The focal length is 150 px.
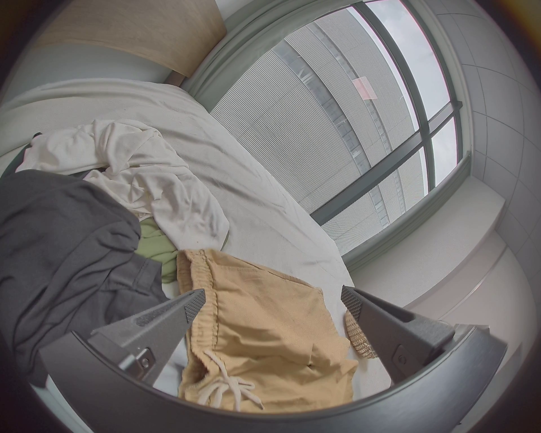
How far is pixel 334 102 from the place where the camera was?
0.898 meters

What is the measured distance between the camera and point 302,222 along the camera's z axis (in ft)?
2.894

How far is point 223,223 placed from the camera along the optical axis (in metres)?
0.278

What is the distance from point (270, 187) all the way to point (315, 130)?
0.654 metres

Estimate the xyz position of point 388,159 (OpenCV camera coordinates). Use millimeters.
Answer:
(1185, -575, 1167)

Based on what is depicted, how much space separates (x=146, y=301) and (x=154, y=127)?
40.3 centimetres

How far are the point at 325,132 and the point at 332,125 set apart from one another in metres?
0.079

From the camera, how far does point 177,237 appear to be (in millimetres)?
185

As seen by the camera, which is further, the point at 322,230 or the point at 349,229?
the point at 349,229

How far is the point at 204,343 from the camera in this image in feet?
0.354

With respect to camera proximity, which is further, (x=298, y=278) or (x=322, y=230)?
(x=322, y=230)

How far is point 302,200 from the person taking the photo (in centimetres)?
138.7

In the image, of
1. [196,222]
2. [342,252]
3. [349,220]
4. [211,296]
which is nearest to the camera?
[211,296]

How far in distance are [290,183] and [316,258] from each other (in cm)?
77.8

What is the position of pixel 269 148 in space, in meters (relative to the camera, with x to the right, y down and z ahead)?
(-0.012, -0.530, 1.071)

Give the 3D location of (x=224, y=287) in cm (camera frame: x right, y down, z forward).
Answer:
(-5.5, 8.3, 15.9)

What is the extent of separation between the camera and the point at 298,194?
1348 mm

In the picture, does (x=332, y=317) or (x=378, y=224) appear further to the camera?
(x=378, y=224)

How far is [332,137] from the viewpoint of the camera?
106.2 cm

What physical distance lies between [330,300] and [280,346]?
0.461 m

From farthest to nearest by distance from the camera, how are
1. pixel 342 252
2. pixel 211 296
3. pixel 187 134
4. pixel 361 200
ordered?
1. pixel 342 252
2. pixel 361 200
3. pixel 187 134
4. pixel 211 296

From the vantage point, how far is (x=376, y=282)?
154.8 centimetres

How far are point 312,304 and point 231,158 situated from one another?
0.605m
